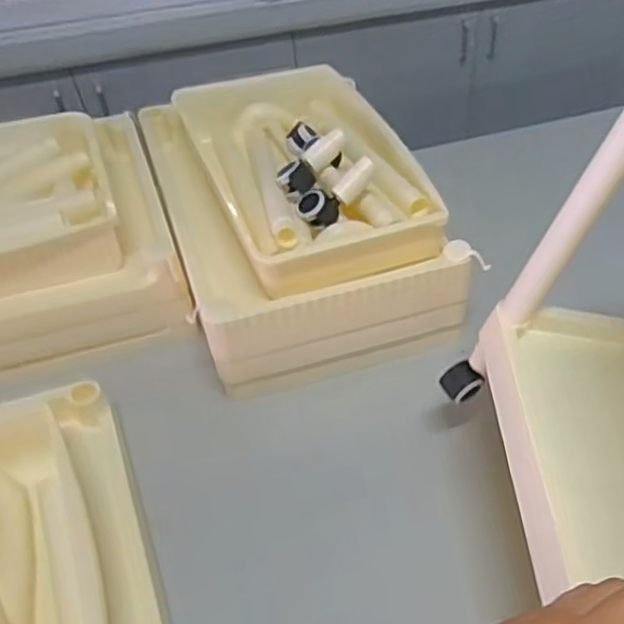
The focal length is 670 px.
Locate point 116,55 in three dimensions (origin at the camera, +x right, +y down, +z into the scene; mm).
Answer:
(-371, -489, 1539)

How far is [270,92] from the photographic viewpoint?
1.04m

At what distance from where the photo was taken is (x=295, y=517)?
0.85 meters

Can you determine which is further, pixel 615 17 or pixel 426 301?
pixel 615 17

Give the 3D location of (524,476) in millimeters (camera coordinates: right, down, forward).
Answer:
(191, 148, 564)

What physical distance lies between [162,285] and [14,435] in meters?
0.23

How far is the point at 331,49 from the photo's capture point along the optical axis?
1688 millimetres

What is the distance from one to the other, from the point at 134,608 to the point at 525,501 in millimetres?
391

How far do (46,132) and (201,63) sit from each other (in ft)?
2.43

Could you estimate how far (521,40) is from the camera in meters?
1.72

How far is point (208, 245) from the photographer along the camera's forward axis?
89.1 cm

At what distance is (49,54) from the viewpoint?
1514 mm

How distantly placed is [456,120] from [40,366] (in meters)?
1.31

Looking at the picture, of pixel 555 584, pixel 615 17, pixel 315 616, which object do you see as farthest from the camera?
pixel 615 17

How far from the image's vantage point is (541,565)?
0.50m

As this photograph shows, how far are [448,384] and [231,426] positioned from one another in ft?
0.95

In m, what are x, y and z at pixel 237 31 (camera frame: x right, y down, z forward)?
(-0.139, -0.578, 1.612)

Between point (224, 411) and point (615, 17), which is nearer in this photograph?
point (224, 411)

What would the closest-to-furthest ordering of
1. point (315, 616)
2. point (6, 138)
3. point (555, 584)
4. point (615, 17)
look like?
1. point (555, 584)
2. point (315, 616)
3. point (6, 138)
4. point (615, 17)

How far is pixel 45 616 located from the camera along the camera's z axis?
0.65 meters

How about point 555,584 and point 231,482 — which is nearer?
point 555,584

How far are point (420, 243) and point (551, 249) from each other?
0.25 meters

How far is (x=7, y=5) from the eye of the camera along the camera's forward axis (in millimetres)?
1519
